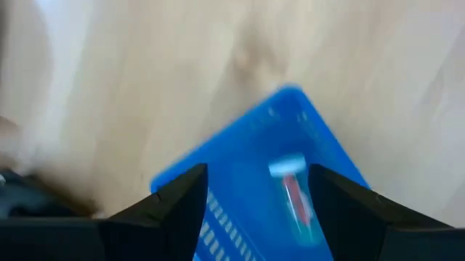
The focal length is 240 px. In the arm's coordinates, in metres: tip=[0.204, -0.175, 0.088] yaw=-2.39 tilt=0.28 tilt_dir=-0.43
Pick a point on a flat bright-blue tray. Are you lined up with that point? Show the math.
Flat bright-blue tray: at (283, 152)
Spot straight below the gripper: (259, 145)
Error right in the image ≈ 0.021 m
Error up in the image ≈ -0.006 m
Image right, in the arm's axes = (cos(yaw), sin(yaw)) = (cos(-2.39), sin(-2.39)) = (-0.731, -0.683)
Image up, in the arm's axes = (-sin(yaw), cos(yaw)) = (0.683, -0.731)
Move = error right · image right + error up · image up = 0.021 · (-0.731, -0.683) + (-0.006) · (0.683, -0.731) = (-0.019, -0.010) m
New position = tip + move = (0.204, -0.175) + (-0.019, -0.010) = (0.185, -0.185) m
Length of the move = √((-0.019)² + (-0.010)²) = 0.021 m
Lined up (within 0.02 m)? 0.021 ≥ 0.02, so no
